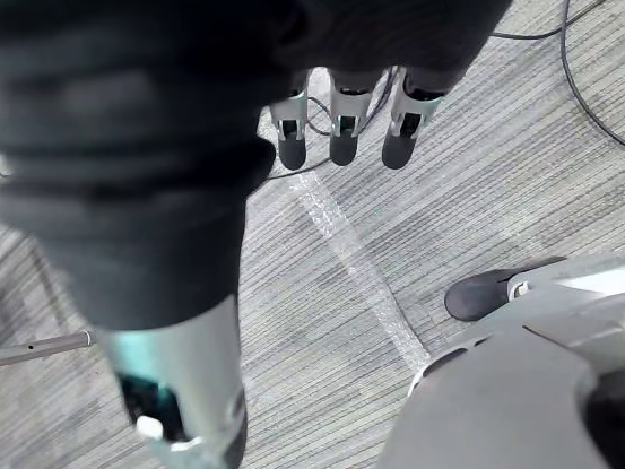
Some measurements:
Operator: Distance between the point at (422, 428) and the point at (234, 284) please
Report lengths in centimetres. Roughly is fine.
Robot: 10
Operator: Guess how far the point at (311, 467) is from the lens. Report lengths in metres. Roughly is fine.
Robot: 0.67
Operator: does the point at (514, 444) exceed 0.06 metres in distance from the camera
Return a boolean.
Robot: True
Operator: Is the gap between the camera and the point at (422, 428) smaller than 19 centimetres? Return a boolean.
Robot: True
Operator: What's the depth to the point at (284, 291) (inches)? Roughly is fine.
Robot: 28
